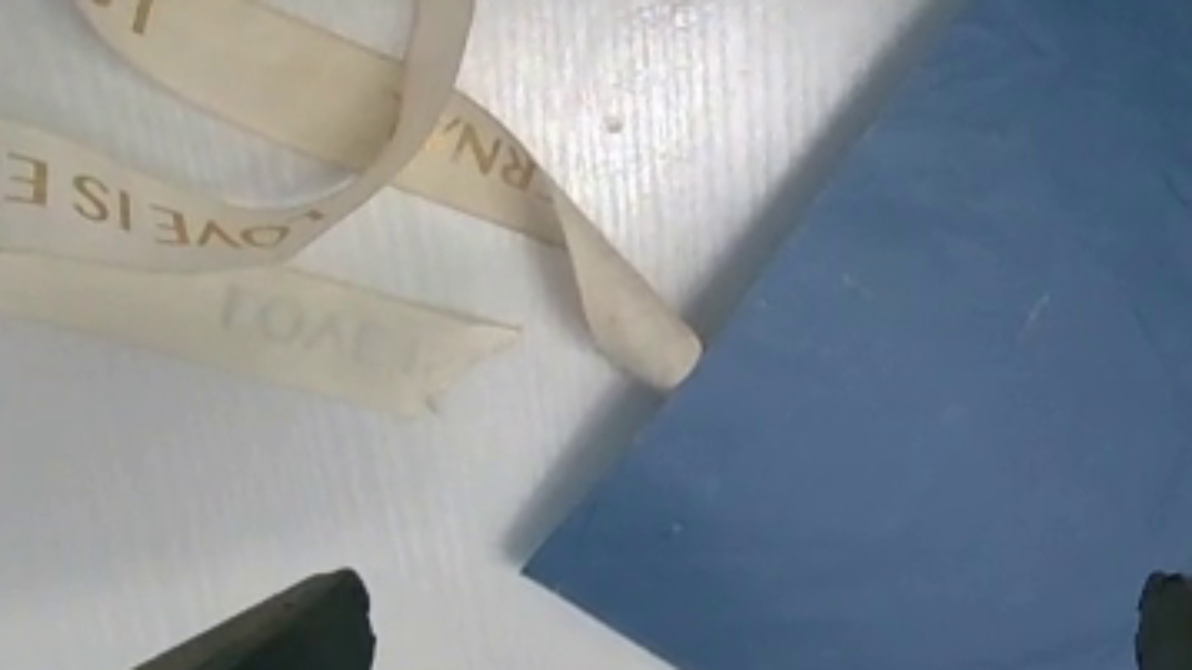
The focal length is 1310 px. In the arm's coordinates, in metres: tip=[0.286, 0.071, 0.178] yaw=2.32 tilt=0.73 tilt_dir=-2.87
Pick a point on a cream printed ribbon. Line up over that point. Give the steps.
Cream printed ribbon: at (4, 215)
Going straight down, the gripper lands at: (486, 365)
Gap right in the image ≈ -0.086 m
Gap up in the image ≈ 0.039 m
Image right, in the arm's axes = (cos(yaw), sin(yaw)) = (cos(2.32), sin(2.32)) = (-0.681, 0.732)
Image up, in the arm's axes = (-sin(yaw), cos(yaw)) = (-0.732, -0.681)
Move = gap right × image right + gap up × image up = -0.086 × (-0.681, 0.732) + 0.039 × (-0.732, -0.681) = (0.030, -0.090) m
New position = tip + move = (0.286, 0.071) + (0.030, -0.090) = (0.316, -0.019) m
Length of the move = √(0.030² + (-0.090)²) = 0.095 m
Lined up before moving (within 0.02 m)? 0.095 ≥ 0.02, so no
